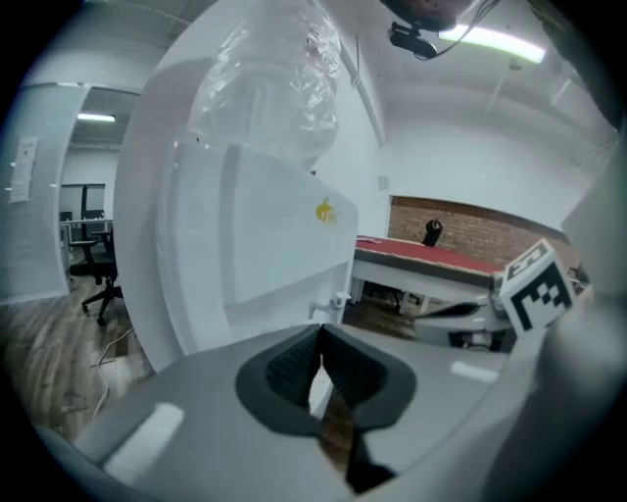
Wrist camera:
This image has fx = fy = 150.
The camera is separated from the surface at [341, 226] by 0.7 ft.
The estimated distance from the surface at [341, 226] to the surface at [402, 179] is 6.8 ft.
Looking at the surface at [341, 274] and the surface at [385, 124], the camera sits closer to the surface at [341, 274].
By my estimate, the surface at [402, 179] is 5.5 ft from the camera.
The surface at [378, 306] sits 4.6 ft from the camera.
